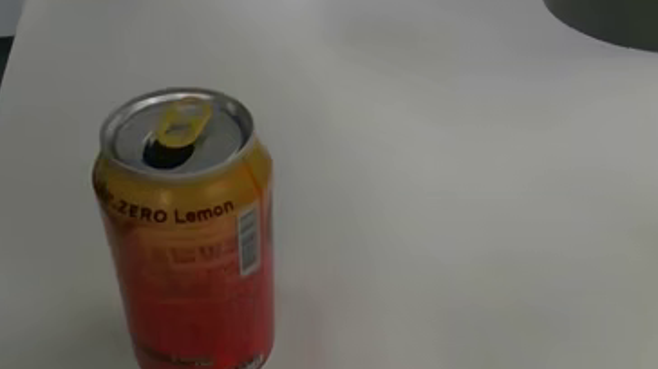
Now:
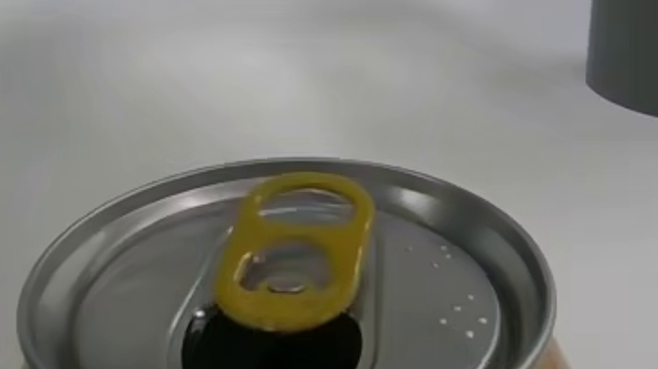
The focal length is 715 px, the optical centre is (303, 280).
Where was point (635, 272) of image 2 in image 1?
[487, 145]
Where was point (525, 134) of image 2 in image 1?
[470, 31]
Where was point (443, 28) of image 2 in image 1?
out of view
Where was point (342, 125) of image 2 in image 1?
[334, 7]
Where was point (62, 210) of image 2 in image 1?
[121, 55]
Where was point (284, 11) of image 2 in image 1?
out of view
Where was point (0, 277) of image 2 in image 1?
[79, 99]
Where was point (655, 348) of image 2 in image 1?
[469, 192]
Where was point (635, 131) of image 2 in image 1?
[556, 38]
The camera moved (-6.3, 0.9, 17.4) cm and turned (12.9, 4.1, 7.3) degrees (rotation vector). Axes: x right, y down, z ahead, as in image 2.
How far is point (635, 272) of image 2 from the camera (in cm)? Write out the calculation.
In image 1: (487, 145)
Lens distortion: small
Without the rotation = (487, 145) rotated by (-12.9, -4.1, -7.3) degrees = (422, 290)
Parallax in x = 422 − 635 = -213 px
Pixels from centre = 422 − 303 = 119 px
Depth = (focal length × move right − pixels from centre × move ahead) ÷ parallax = (715 × (-6.3) − 119 × 17.4) ÷ (-213) = (-4504.5 − 2070.6) ÷ (-213) = -6575.1 ÷ (-213) = 30.9 cm
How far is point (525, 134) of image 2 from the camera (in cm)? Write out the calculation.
In image 1: (470, 31)
Lens distortion: small
Without the rotation = (470, 31) rotated by (-12.9, -4.1, -7.3) degrees = (389, 188)
Parallax in x = 389 − 525 = -136 px
Pixels from centre = 389 − 303 = 86 px
Depth = (focal length × move right − pixels from centre × move ahead) ÷ parallax = (715 × (-6.3) − 86 × 17.4) ÷ (-136) = (-4504.5 − 1496.4) ÷ (-136) = -6000.9 ÷ (-136) = 44.1 cm
